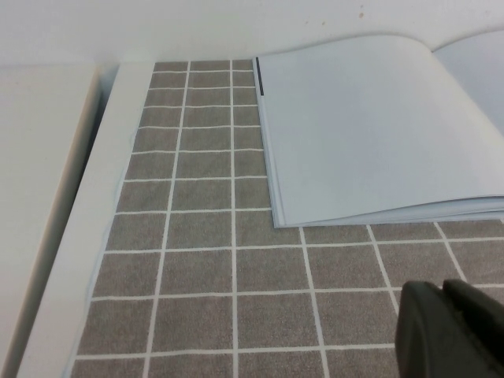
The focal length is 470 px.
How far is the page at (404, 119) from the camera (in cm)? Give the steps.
True size ≈ 20.2 cm
Opposite edges: (268, 139), (479, 109)
Size in the image = √((479 - 268)² + (139 - 109)²) = 213 px
Distance from the camera = focal length × true size / size in the image = 470 × 20.2 / 213 = 44.6 cm
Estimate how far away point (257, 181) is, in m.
0.39
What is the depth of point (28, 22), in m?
0.52
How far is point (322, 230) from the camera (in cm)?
34.2
